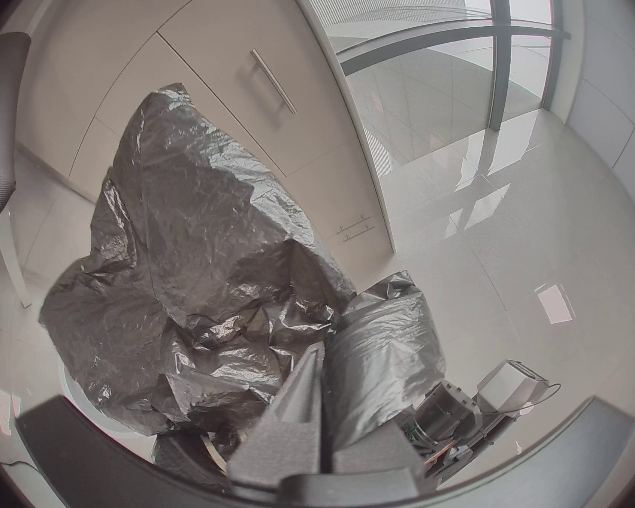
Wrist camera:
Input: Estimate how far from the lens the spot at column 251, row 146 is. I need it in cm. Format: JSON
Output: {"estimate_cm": 40.4}
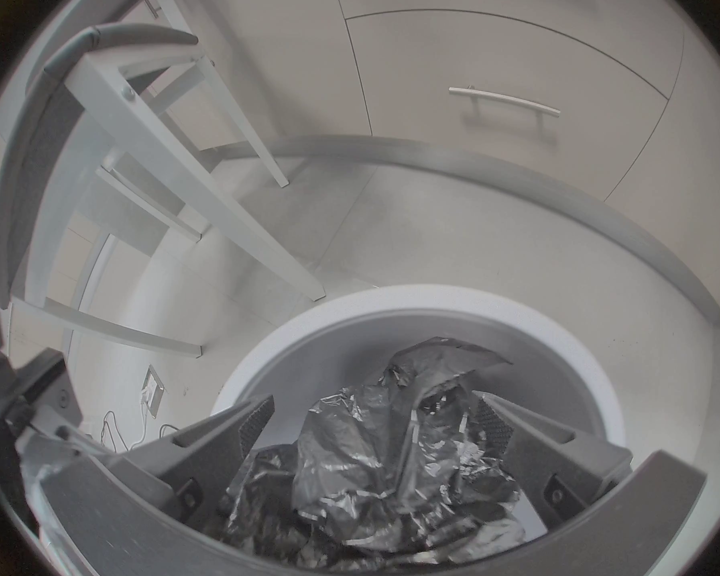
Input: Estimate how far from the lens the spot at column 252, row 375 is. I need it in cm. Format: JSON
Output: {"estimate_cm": 9.4}
